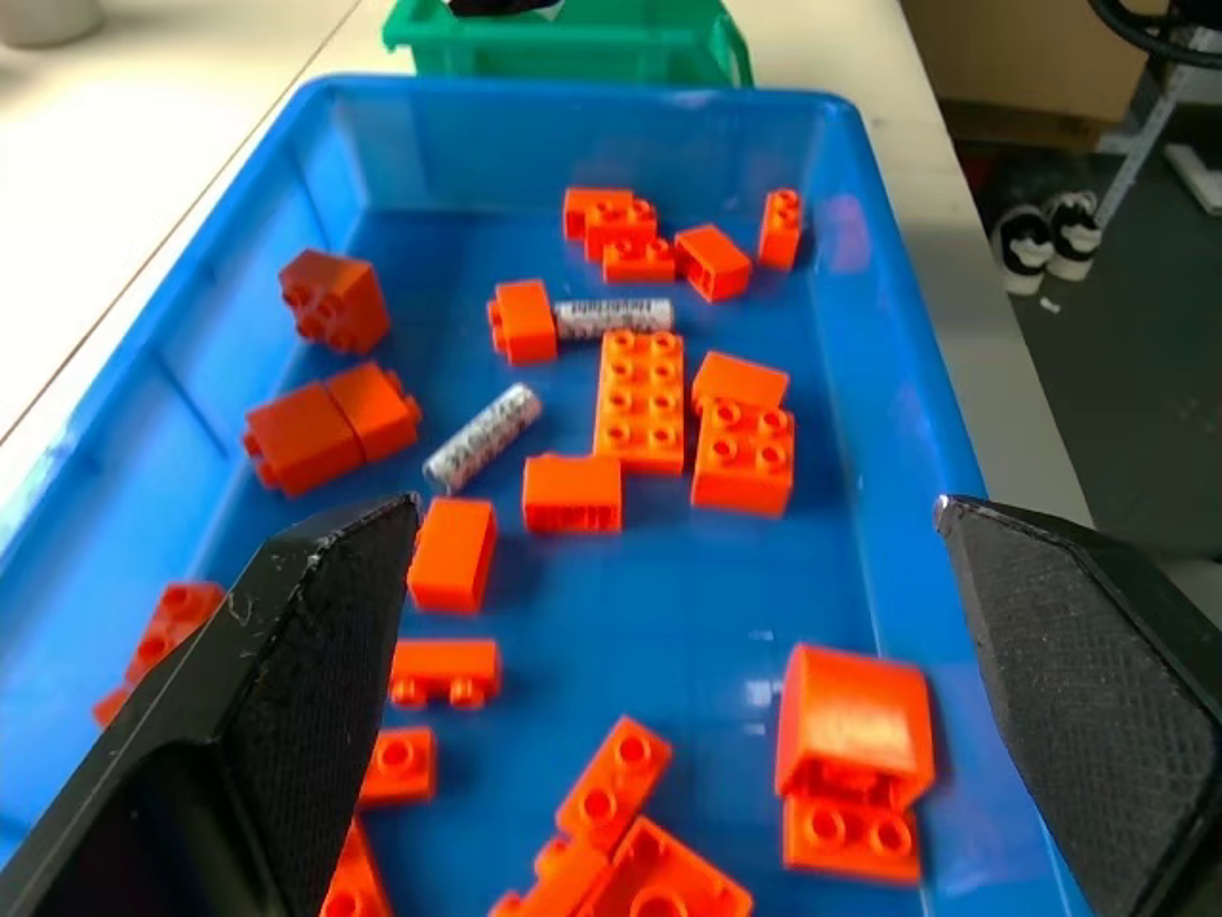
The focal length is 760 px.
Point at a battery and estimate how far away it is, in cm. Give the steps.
Location: (493, 428)
Edge pixels: (432, 484), (532, 392)
Apparent size = sqrt((532 - 432)^2 + (484 - 392)^2) = 136 px
Actual size ≈ 4.5 cm
Depth = focal length * actual size / apparent size = 760 * 4.5 / 136 = 25.1 cm
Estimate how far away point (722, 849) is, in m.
0.178
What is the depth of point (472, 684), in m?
0.192
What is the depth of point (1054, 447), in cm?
26.6
